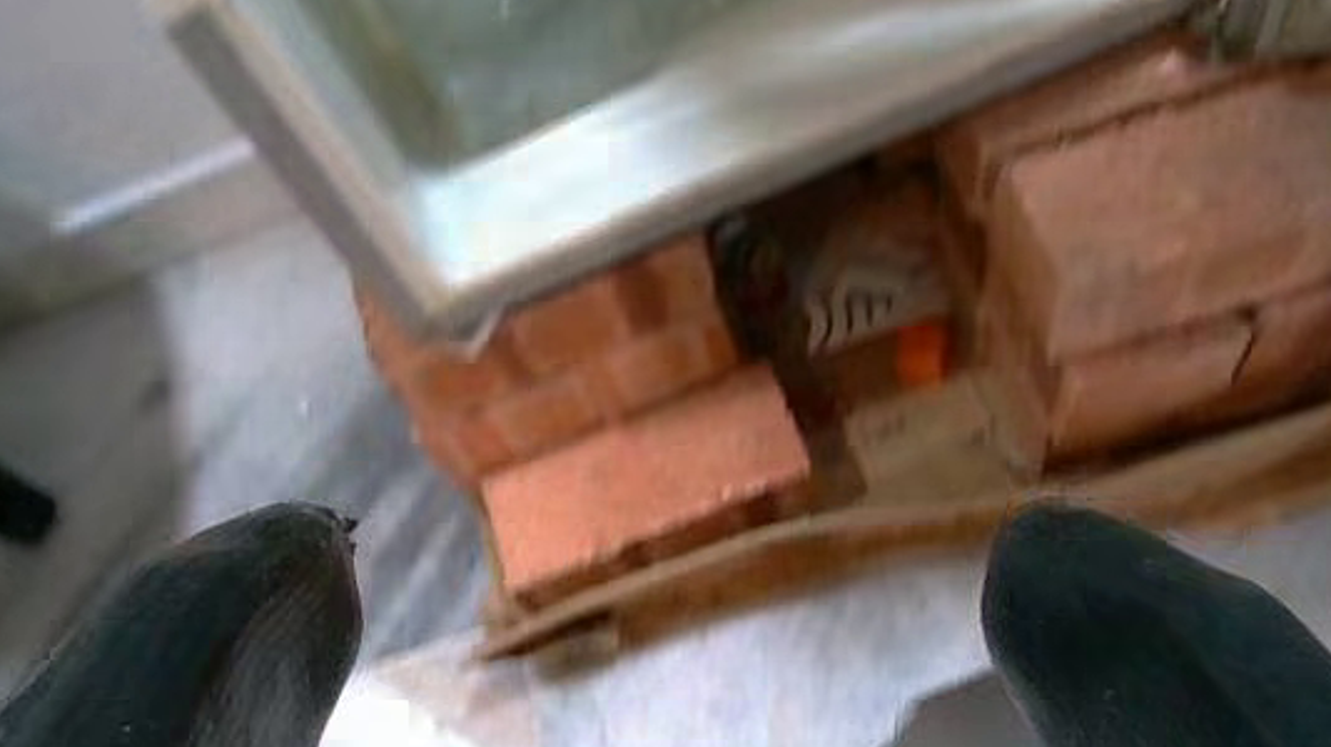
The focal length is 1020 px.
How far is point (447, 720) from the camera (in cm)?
67.8
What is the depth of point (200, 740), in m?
0.066
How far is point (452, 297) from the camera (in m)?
0.523
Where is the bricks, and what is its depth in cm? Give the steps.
Location: (634, 486)
Edge pixels: (496, 549), (796, 426)
Size in pixels = √((796 - 496)² + (549 - 426)²) = 324 px
Actual size ≈ 20.3 cm
Depth = focal length × actual size / size in pixels = 1020 × 20.3 / 324 = 63.9 cm
